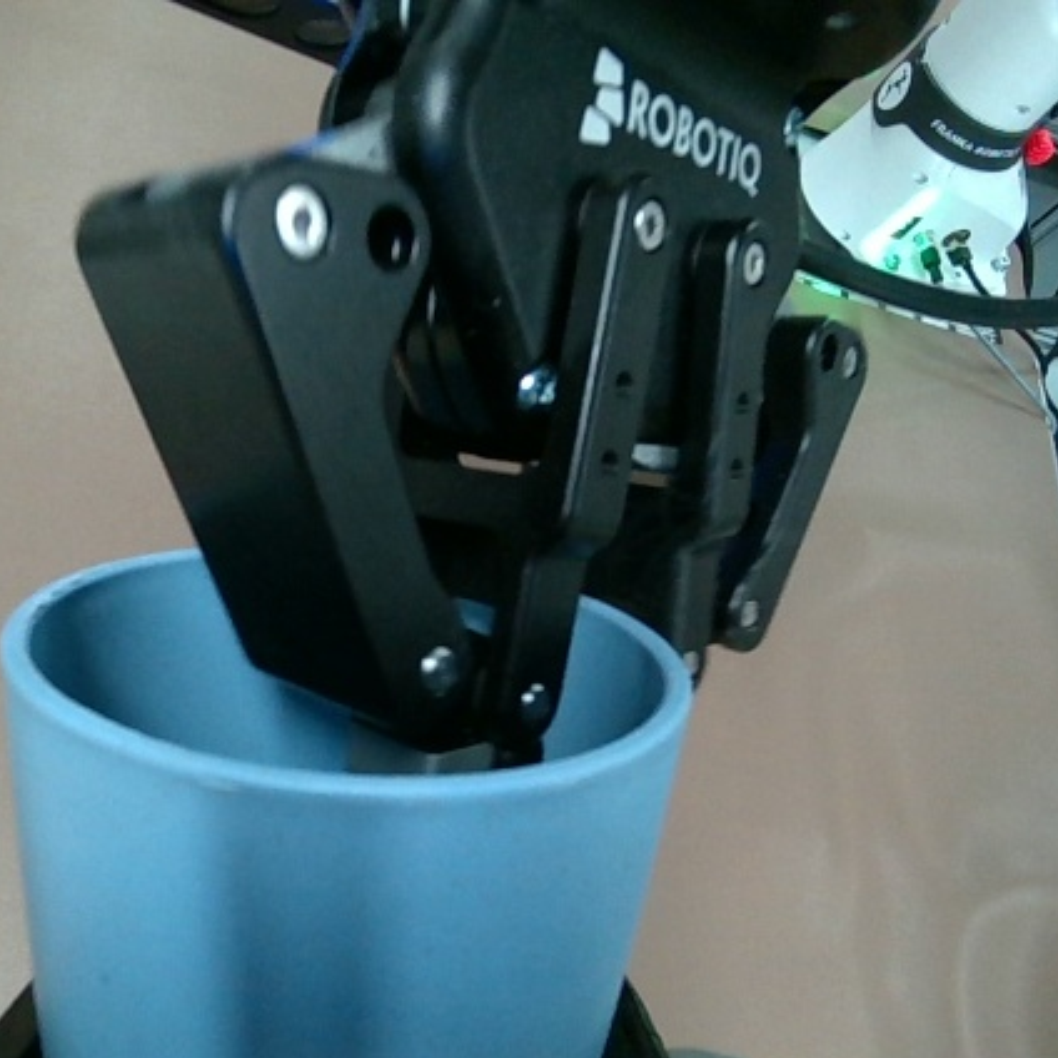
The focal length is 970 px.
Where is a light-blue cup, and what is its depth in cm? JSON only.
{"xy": [328, 984], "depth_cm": 8.9}
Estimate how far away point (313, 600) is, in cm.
11.0
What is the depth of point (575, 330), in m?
0.116
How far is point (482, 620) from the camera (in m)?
0.125
